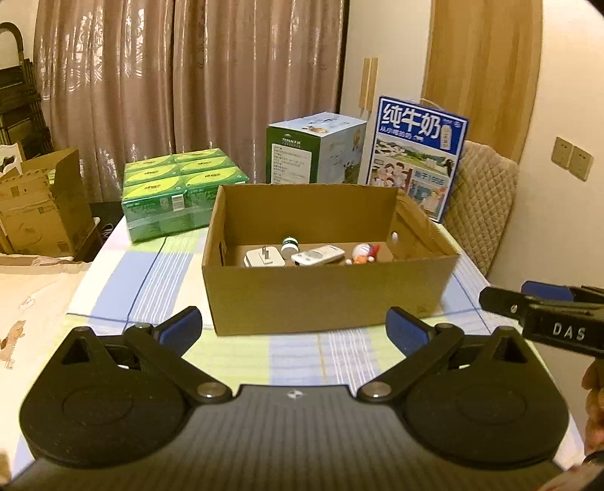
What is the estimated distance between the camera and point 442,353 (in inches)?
2.84

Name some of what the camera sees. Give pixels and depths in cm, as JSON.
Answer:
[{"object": "blue milk box", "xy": [415, 155], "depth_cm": 62.4}, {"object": "white plug adapter", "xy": [264, 258], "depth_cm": 46.7}, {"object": "small green-capped bottle", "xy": [288, 245], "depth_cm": 49.9}, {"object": "open cardboard box", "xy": [324, 291], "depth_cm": 33.3}, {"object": "white remote", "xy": [319, 255], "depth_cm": 47.9}, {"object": "green-blue milk carton", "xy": [313, 149], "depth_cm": 51.3}]

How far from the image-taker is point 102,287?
40.9cm

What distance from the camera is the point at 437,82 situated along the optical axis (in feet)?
2.009

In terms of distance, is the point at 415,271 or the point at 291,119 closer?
the point at 415,271

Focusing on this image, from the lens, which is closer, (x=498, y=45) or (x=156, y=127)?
(x=498, y=45)

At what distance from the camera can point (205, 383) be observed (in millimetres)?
62

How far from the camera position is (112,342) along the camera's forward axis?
78mm

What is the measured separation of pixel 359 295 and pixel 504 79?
864mm

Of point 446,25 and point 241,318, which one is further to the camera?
point 446,25

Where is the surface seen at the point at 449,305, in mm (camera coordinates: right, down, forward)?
(275, 115, 438)

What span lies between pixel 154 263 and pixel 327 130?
1.400 feet

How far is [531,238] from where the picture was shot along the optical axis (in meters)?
0.746

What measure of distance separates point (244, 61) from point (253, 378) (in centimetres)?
143.2

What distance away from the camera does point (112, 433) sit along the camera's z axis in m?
0.038

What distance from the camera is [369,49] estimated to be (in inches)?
36.01

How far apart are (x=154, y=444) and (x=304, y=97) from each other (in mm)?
1562

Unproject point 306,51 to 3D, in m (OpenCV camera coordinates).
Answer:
(0.058, -0.979, 1.220)
